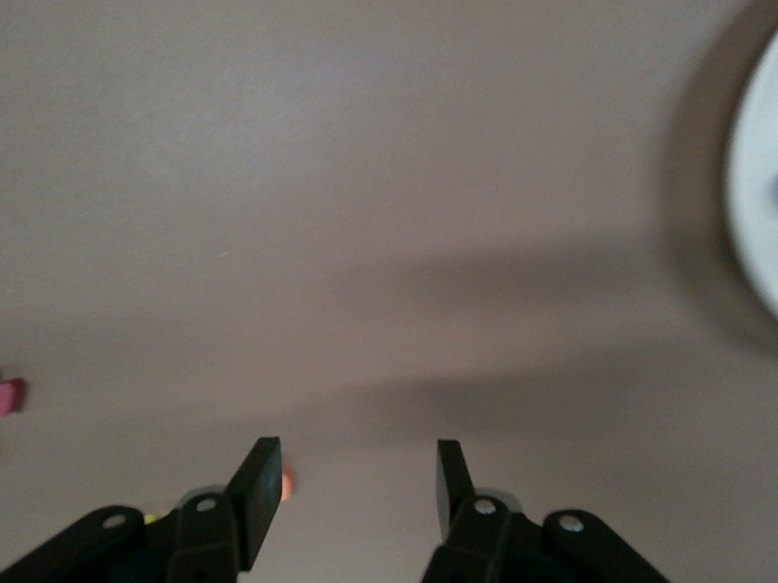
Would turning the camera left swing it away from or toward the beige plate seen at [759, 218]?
away from

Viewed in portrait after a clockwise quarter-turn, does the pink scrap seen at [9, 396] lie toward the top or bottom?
top

